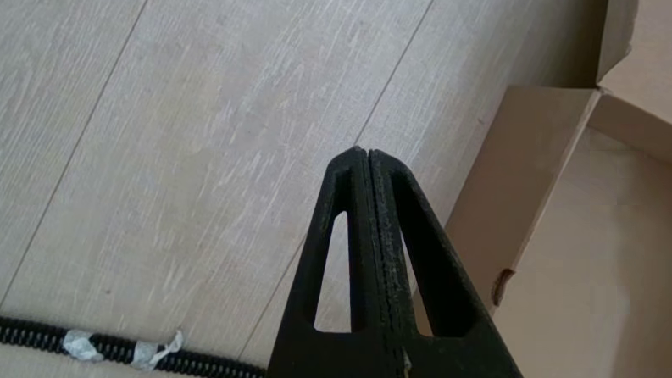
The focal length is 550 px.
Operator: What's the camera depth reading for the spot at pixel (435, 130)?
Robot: roughly 48.9 centimetres
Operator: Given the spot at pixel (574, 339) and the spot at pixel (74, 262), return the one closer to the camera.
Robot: the spot at pixel (74, 262)
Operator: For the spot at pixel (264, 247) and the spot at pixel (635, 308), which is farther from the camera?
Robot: the spot at pixel (635, 308)
